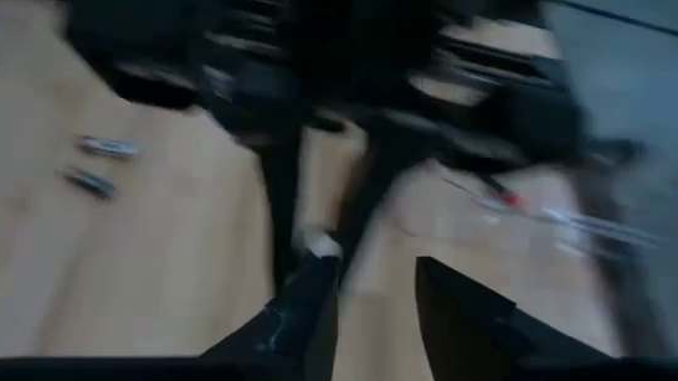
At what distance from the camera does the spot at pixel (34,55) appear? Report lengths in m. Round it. approximately 0.43 m
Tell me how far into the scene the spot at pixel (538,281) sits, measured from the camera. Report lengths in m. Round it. approximately 0.41 m
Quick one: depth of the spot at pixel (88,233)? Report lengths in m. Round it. approximately 0.34 m
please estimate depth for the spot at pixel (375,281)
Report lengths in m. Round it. approximately 0.37 m
